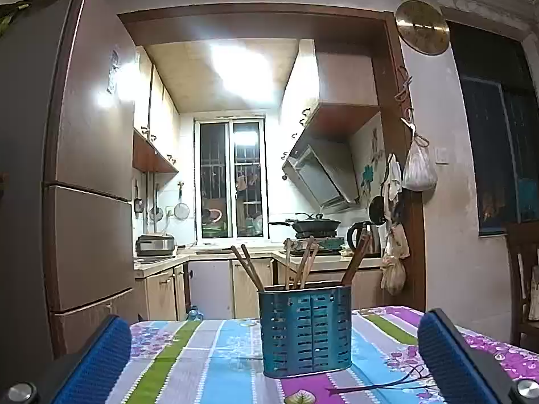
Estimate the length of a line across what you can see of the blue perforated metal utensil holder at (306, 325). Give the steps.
Physical size ≈ 14.4 cm
Opposite edges: (261, 333), (351, 327)
Size in the image = √((351 - 261)² + (333 - 327)²) = 90 px
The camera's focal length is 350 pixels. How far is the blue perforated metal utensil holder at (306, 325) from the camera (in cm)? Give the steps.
Distance from the camera = focal length · physical size / size in the image = 350 · 14.4 / 90 = 56.0 cm
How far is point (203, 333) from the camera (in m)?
0.80
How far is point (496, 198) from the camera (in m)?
1.73
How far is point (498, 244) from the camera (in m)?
1.64
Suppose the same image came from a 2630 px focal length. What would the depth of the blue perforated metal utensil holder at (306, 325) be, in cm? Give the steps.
Distance from the camera = focal length · physical size / size in the image = 2630 · 14.4 / 90 = 420.8 cm
